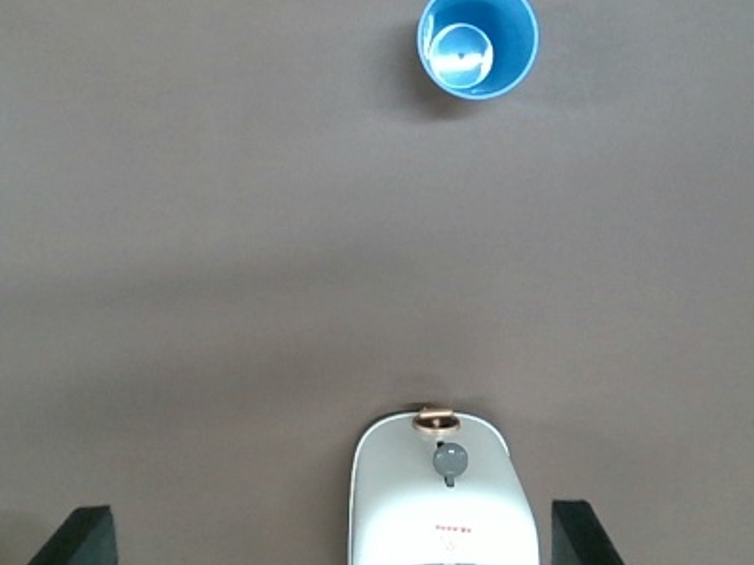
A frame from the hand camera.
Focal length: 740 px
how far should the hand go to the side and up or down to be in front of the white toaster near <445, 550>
Right by 0.058 m; down by 0.190 m
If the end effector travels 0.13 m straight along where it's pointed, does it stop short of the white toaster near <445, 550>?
Yes
